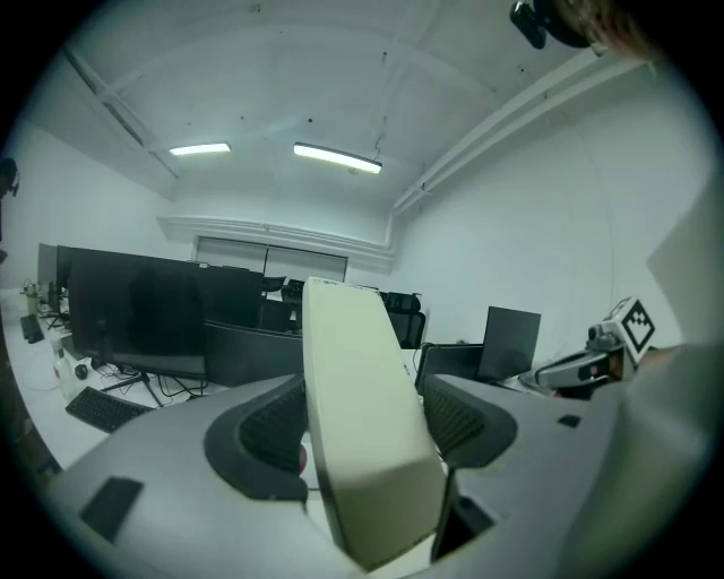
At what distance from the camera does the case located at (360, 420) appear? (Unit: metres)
It's roughly 0.07 m from the lens.
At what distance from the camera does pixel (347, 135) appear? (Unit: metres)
It's roughly 2.04 m from the lens.
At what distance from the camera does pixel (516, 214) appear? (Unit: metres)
It's roughly 1.22 m from the lens.
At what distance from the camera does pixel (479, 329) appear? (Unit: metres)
It's roughly 1.55 m from the lens.
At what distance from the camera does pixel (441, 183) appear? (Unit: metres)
It's roughly 2.37 m from the lens.
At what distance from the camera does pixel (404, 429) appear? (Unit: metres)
It's roughly 0.07 m from the lens.
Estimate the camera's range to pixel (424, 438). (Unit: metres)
Its depth is about 0.07 m.
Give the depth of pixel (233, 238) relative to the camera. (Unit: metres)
About 3.13 m from the camera.
